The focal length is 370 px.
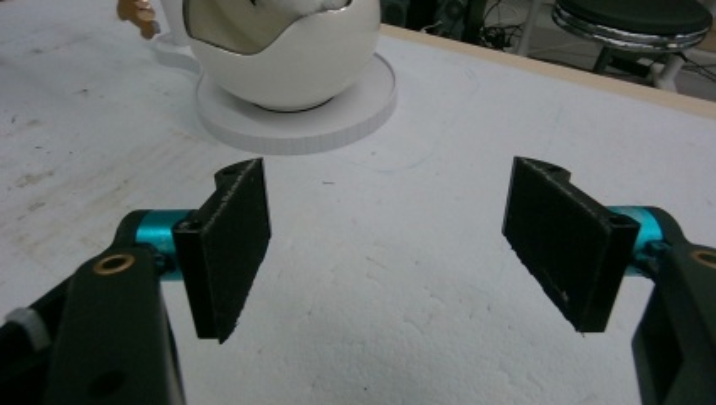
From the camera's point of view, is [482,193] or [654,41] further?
[654,41]

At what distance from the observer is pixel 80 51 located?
376 millimetres

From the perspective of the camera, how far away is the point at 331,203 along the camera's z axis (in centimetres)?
22.7

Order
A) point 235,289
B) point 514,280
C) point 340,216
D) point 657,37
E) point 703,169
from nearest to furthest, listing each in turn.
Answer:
point 235,289 → point 514,280 → point 340,216 → point 703,169 → point 657,37

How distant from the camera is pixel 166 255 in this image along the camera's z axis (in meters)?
0.081

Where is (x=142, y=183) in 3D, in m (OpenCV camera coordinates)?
(-0.141, -0.012, 0.239)

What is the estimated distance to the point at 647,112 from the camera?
298 mm

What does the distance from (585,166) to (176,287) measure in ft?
0.876

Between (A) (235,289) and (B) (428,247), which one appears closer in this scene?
(A) (235,289)

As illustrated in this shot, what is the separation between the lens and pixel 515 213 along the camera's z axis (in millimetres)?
107

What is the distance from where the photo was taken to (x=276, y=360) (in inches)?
6.36

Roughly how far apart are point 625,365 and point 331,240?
0.149 m

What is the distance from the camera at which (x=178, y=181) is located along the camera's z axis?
241mm

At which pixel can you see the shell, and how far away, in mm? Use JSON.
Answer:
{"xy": [279, 51], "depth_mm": 212}

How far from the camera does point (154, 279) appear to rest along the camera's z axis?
67 mm

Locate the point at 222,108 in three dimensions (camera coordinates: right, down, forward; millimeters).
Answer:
(-102, -70, 277)

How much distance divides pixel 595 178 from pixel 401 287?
15.9 cm

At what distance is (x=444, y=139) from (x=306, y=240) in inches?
5.21
